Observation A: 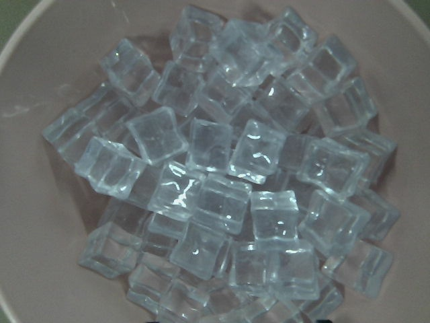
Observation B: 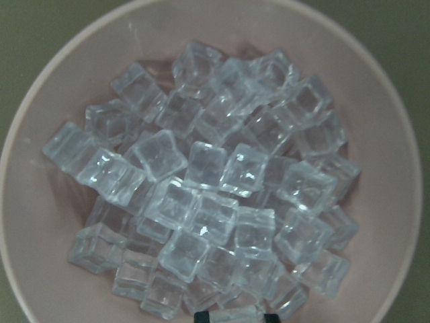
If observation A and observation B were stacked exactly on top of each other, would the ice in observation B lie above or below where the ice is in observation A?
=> above
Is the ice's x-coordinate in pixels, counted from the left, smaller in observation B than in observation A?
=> yes
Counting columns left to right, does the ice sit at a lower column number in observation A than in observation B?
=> no
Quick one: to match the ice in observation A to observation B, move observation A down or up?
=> up
